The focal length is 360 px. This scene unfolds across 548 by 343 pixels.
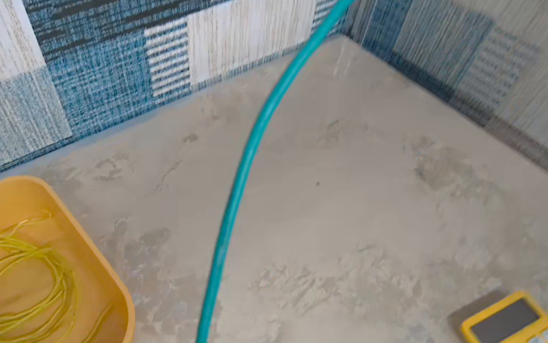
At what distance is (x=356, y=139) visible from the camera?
56.8cm

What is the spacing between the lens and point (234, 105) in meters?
0.583

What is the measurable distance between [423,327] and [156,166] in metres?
0.359

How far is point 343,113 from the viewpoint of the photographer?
1.975 ft

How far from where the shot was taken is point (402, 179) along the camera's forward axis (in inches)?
20.87

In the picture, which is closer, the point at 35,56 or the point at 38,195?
the point at 38,195

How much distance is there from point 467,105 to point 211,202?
471 millimetres

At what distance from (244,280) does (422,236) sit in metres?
0.221

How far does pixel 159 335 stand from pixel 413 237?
0.315m

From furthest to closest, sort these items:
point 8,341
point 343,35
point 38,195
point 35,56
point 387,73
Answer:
1. point 343,35
2. point 387,73
3. point 35,56
4. point 38,195
5. point 8,341

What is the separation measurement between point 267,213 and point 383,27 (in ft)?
1.517

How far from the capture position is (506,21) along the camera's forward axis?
607mm

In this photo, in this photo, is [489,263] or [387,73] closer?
[489,263]

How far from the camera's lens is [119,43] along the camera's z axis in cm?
48.5

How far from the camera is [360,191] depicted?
0.507 metres

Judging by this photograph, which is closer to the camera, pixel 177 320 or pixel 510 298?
pixel 177 320

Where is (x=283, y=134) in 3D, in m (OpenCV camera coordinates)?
(0.008, -0.049, 0.555)

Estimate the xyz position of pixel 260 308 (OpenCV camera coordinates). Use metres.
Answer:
(-0.017, 0.137, 0.381)

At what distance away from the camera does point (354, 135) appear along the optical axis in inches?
22.59

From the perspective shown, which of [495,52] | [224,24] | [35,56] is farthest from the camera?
[495,52]

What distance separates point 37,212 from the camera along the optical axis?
15.04 inches

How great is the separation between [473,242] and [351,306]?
0.571 ft

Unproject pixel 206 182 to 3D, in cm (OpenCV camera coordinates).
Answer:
(-9.3, 1.4, 47.7)
